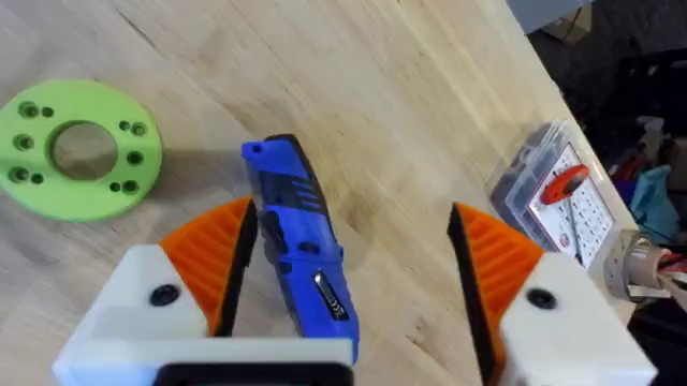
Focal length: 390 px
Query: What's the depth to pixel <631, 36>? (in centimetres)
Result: 223 centimetres
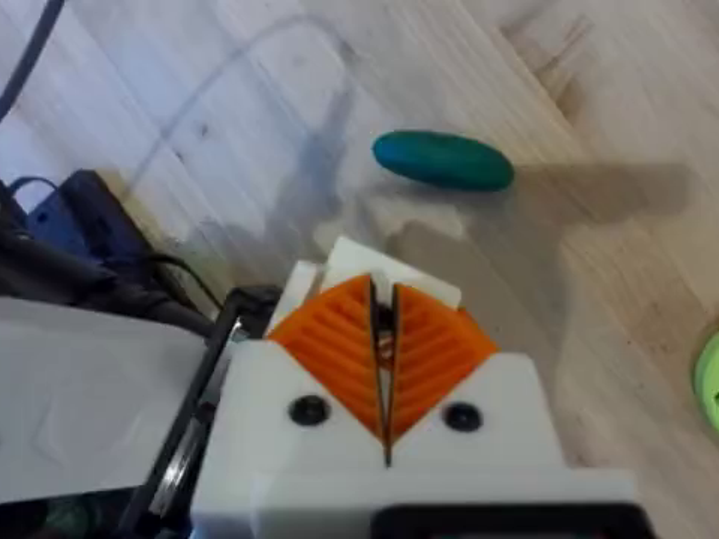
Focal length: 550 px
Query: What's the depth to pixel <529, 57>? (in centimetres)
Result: 34 centimetres
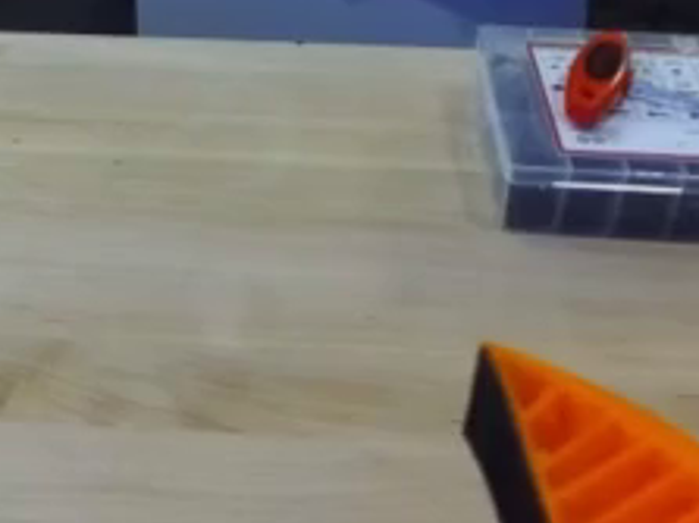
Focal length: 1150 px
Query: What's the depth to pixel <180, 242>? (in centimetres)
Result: 49 centimetres
